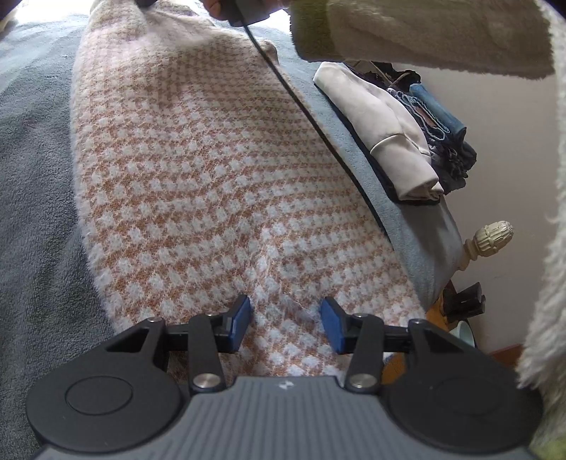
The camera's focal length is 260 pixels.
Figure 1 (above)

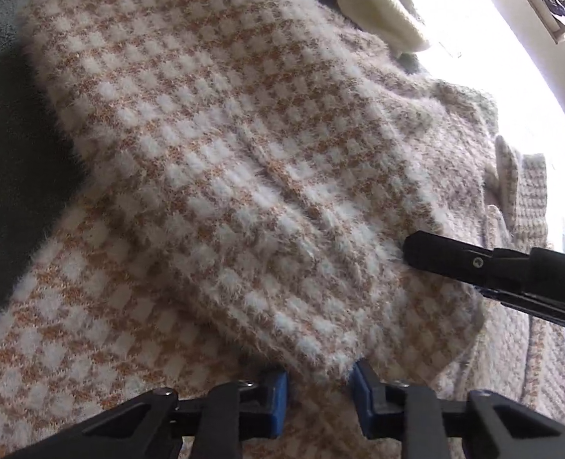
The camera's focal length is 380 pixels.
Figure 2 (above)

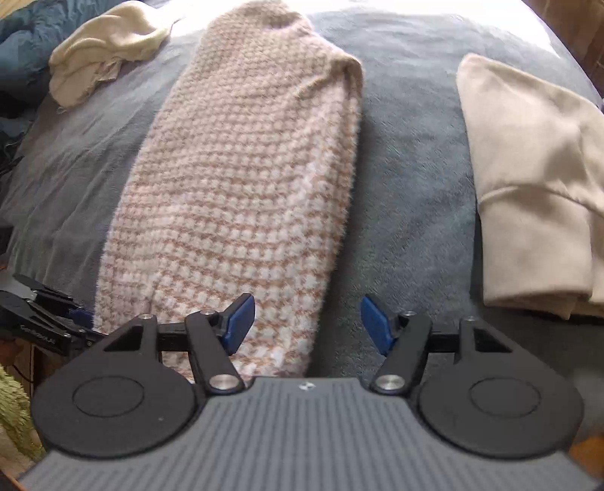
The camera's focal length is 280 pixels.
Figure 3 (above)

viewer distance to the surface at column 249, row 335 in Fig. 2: 13.5 centimeters.
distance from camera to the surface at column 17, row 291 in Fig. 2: 10.6 centimeters.
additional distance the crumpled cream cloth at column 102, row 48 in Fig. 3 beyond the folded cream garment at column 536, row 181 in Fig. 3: 26.8 centimeters.
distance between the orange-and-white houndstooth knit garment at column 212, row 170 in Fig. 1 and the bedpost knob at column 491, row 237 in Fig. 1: 77.8 centimeters.
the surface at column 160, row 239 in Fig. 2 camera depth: 13.0 centimeters.
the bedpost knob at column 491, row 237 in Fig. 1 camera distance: 59.4 centimeters.
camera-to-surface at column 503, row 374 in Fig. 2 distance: 24.0 centimeters.
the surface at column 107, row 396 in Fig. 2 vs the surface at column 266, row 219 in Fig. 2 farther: The surface at column 266, row 219 in Fig. 2.
